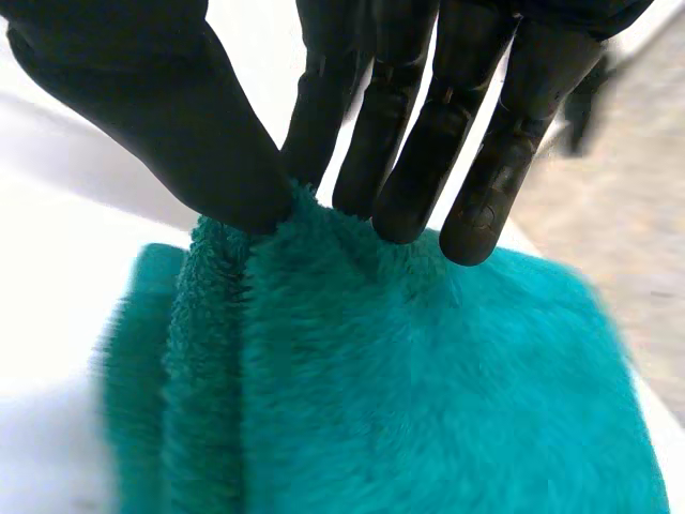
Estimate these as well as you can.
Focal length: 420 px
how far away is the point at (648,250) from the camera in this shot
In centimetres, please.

63.5 cm

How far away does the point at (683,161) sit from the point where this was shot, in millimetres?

632 mm

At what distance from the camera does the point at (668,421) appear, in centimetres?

53.6 cm

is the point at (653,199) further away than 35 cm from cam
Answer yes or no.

yes

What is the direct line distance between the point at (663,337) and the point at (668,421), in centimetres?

11.5 cm

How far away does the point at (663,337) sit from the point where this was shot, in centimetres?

58.8 cm

